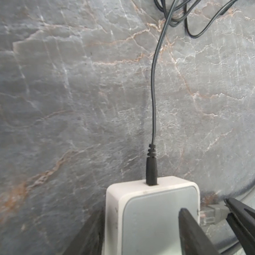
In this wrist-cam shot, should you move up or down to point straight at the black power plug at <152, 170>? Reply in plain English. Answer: It has to go up to point at the black power plug at <152, 170>.
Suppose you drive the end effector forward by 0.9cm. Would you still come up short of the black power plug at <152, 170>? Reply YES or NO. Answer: YES.
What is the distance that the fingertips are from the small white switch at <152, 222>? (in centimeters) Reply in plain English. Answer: It's 1.0cm.
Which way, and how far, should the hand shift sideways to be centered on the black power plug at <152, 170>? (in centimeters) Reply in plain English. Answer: My estimate is 1.1cm to the right.
